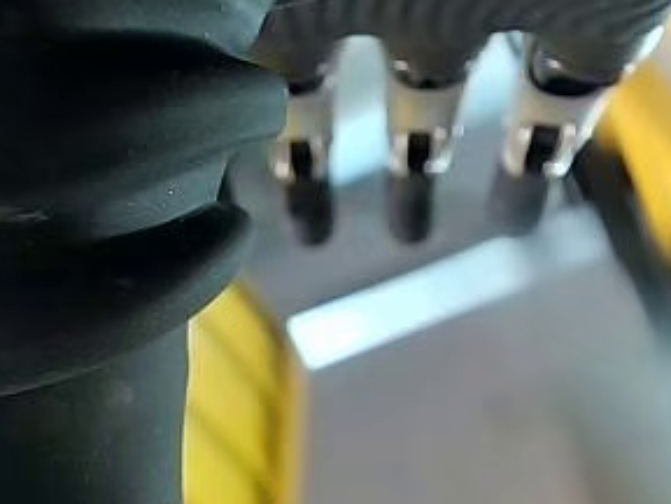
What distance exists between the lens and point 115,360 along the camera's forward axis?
0.068m

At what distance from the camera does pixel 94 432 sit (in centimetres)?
7.3

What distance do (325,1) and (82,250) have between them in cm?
6.7

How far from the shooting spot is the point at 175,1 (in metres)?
0.065

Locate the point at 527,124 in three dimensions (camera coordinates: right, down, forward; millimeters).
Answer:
(42, -27, 159)

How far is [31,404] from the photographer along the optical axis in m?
0.067

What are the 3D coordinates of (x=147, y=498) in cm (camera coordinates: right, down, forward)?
(-2.3, 3.0, 8.2)

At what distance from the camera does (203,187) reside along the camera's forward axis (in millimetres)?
74

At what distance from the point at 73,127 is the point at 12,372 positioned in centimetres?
2.2

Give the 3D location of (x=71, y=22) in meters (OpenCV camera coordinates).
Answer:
(-0.021, -0.018, 0.057)

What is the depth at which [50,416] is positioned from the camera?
69 mm

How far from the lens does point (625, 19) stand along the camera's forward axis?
0.371 feet

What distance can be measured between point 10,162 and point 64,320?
0.015m

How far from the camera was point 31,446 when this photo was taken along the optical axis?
0.069 m

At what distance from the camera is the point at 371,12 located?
11.6 centimetres
